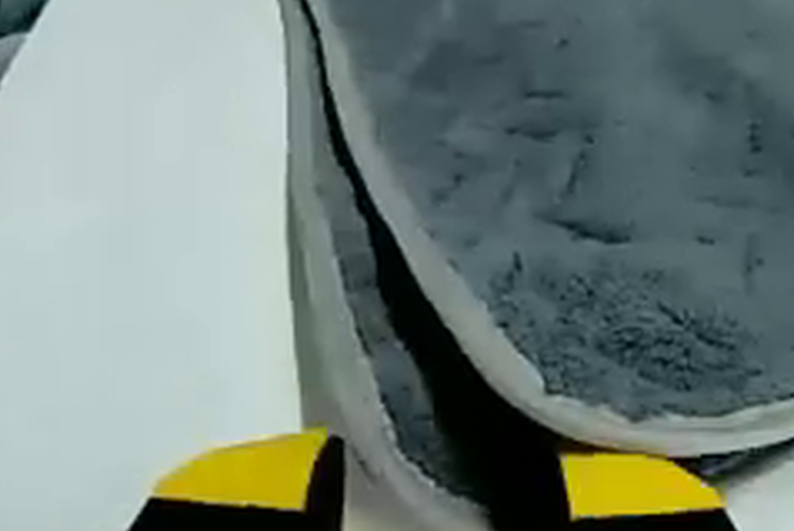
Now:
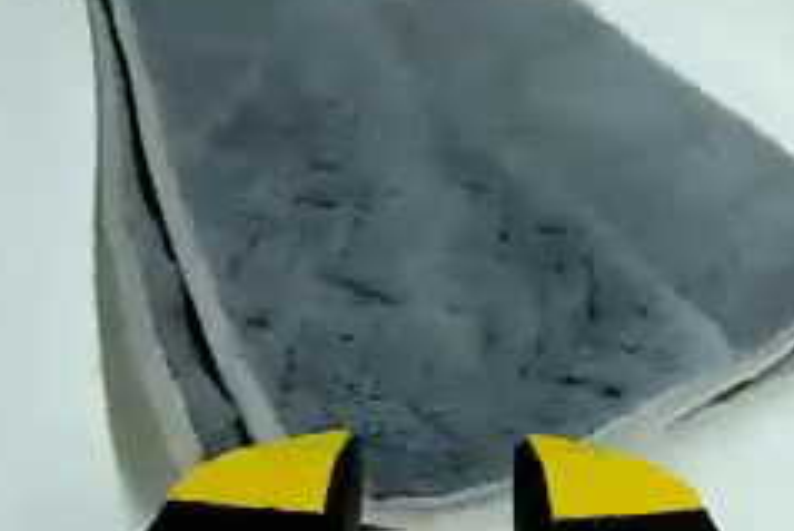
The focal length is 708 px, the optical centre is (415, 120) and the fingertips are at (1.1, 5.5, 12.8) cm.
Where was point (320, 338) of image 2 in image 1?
[544, 282]
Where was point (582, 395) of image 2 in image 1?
out of view
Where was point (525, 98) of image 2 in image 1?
[757, 1]
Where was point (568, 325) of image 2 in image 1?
out of view
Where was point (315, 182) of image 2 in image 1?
[527, 111]
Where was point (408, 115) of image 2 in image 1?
[629, 30]
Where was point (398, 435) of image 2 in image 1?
[655, 365]
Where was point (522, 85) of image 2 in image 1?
out of view
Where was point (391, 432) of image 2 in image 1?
[647, 363]
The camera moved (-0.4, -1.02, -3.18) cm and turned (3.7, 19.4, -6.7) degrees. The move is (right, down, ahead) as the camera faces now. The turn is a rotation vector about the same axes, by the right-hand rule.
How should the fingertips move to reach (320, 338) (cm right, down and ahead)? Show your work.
In image 1: (544, 282)
Lens distortion: too large to triangulate
Depth by eye ≈ 18.4 cm
Right of the camera ≈ -2.6 cm
Down from the camera ≈ 5.9 cm
From the fingertips = (right, down, depth) - fingertips = (-2.6, 5.9, 18.4) - (1.1, 5.5, 12.8) = (-3.7, 0.4, 5.6) cm
Would closing now pinch that exact spot? no
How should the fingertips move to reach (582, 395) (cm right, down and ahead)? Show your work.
In image 1: out of view, so can't triangulate
Depth by eye ≈ 18.6 cm
Right of the camera ≈ 4.7 cm
Down from the camera ≈ 7.8 cm
From the fingertips = (right, down, depth) - fingertips = (4.7, 7.8, 18.6) - (1.1, 5.5, 12.8) = (3.6, 2.3, 5.8) cm
Would closing now pinch that exact spot? no
